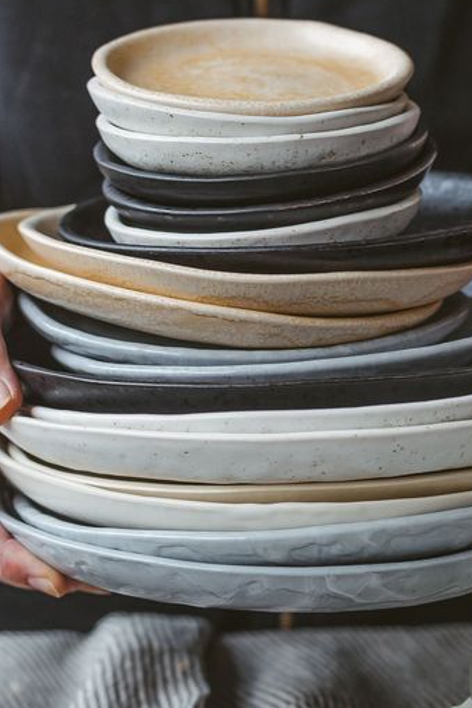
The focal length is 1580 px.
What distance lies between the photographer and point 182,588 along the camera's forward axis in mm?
750

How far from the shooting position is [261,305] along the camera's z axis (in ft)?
2.47

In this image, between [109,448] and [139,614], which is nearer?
[109,448]

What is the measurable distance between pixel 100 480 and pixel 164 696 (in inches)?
8.8

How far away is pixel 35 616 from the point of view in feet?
4.23

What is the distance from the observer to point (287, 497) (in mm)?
725

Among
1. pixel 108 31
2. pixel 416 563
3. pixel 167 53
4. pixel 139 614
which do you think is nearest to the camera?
pixel 416 563

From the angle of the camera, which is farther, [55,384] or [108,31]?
[108,31]

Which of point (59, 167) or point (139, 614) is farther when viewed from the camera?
point (59, 167)

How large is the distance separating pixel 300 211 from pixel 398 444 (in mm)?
122

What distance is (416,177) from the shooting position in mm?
793

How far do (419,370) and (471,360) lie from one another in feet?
0.12

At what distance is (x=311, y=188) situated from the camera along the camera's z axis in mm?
754

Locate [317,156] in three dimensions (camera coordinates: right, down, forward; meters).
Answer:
(0.04, -0.09, 0.75)

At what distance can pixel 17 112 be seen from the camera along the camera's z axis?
128 cm

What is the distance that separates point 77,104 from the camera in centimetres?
127

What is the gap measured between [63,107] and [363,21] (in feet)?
0.81

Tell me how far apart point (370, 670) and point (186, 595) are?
0.90 feet

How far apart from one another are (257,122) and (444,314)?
16 cm

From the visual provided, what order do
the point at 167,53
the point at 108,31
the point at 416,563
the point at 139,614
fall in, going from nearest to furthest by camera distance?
the point at 416,563 < the point at 167,53 < the point at 139,614 < the point at 108,31

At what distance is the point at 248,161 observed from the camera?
2.44 feet

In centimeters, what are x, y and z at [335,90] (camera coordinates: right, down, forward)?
(5, -14, 83)

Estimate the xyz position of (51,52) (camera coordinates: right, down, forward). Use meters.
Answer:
(-0.14, -0.24, 1.26)
